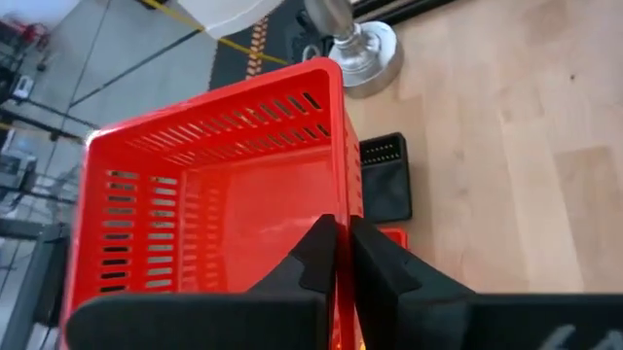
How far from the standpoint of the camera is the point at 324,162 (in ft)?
0.530

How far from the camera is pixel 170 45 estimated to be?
9.931 ft

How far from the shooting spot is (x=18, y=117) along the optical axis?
3.121 metres

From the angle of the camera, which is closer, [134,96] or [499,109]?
[499,109]

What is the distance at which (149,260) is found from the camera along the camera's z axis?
175 millimetres

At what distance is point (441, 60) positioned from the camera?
1.555 ft

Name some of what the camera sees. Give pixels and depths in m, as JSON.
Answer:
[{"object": "red basket", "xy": [225, 195], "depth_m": 0.187}]

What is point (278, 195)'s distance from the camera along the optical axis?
0.556ft

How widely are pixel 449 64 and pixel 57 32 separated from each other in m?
5.308

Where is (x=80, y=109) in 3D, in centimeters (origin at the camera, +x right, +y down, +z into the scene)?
(-283.5, -83.7, 378.5)

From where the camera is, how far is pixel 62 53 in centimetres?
392.9

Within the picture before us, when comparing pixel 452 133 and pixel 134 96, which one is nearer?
pixel 452 133

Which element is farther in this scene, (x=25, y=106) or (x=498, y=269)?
(x=25, y=106)

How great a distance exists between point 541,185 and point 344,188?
356 mm

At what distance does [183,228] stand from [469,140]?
14.57 inches

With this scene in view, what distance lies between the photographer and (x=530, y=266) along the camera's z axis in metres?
0.335

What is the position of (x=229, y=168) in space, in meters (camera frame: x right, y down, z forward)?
(-0.050, -0.006, 0.188)

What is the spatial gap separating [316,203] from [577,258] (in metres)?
0.317
